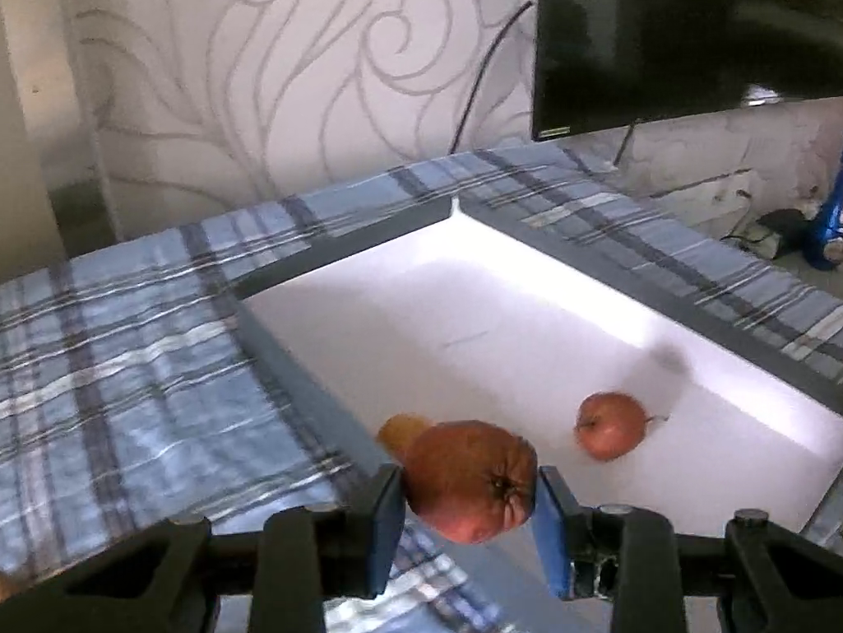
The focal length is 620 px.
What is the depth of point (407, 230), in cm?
40.4
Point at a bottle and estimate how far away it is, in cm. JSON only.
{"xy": [839, 199], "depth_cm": 107.4}
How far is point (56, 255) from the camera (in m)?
0.458
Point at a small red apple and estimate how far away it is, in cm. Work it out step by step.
Pixel: (611, 426)
Endpoints: (583, 450), (635, 398)
Span in pixels = √((635 - 583)² + (450 - 398)²) = 74 px
Real span ≈ 3.3 cm
Distance = focal length · real span / span in pixels = 620 · 3.3 / 74 = 27.6 cm
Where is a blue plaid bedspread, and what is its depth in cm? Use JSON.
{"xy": [60, 381], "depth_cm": 32.2}
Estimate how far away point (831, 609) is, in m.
0.064
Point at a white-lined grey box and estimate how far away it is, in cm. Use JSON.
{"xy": [307, 389], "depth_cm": 27.9}
